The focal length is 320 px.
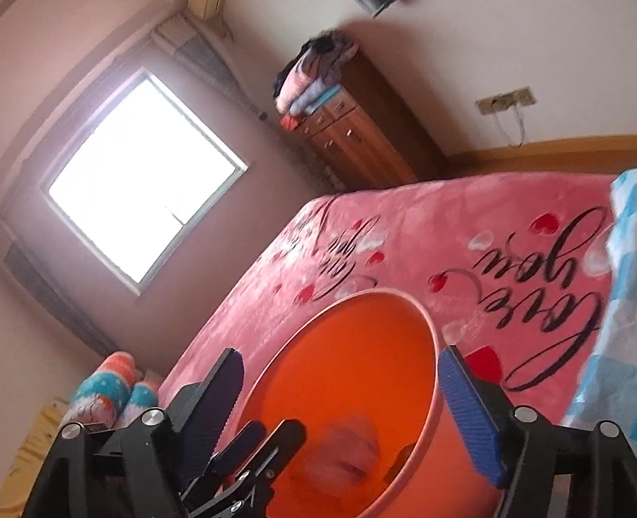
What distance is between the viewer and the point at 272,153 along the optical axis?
8.523 feet

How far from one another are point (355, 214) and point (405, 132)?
1021 millimetres

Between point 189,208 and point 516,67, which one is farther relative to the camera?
point 189,208

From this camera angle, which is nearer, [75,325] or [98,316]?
[75,325]

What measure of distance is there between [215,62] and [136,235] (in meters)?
1.603

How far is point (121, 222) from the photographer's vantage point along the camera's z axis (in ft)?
7.632

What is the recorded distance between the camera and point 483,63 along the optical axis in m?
1.121

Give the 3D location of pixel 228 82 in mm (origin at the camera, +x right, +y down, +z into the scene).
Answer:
(-777, -1472, 2291)

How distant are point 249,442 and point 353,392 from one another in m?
0.115

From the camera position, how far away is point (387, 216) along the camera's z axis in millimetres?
858

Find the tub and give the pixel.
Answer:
(423, 319)

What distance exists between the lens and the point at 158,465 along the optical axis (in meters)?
0.056

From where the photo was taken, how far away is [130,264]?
2.379m

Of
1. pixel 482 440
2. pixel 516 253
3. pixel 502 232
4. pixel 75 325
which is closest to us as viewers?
pixel 482 440

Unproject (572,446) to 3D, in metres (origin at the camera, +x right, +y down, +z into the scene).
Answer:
(0.070, 0.053, 0.055)

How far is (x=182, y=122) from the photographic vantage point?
2.411 m

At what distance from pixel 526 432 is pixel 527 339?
35.6cm

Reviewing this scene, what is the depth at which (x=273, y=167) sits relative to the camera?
8.604 feet
